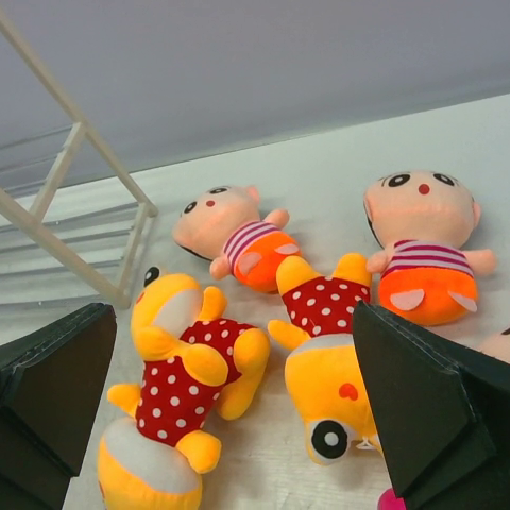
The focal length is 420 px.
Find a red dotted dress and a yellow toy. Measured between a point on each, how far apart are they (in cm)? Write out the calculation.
Red dotted dress: pixel (175, 404), depth ≈ 37.6 cm
Yellow toy: pixel (324, 381), depth ≈ 34.1 cm
Difference in the image plane ≈ 13.0 cm
Depth difference = 37.6 − 34.1 = 3.5 cm
Distance = √(difference in the image plane² + depth difference²) = √(13.0² + 3.5²) = 13.5 cm
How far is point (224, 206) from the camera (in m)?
0.512
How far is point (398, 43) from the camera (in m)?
0.575
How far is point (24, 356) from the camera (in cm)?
9.4
